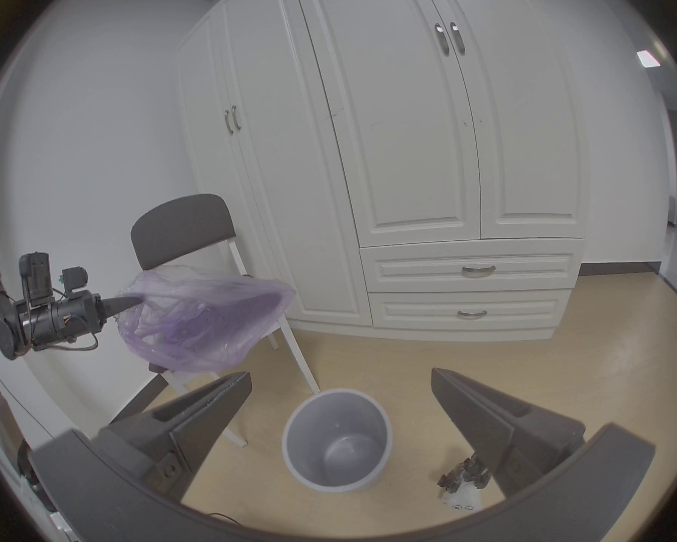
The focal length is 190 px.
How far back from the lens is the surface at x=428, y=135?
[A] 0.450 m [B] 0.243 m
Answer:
A
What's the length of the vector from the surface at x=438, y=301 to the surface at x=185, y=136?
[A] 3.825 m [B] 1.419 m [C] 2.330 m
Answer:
B
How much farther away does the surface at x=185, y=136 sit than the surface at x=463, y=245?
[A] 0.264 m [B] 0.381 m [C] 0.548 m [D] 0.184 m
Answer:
D
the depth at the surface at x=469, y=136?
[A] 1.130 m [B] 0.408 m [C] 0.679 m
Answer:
B
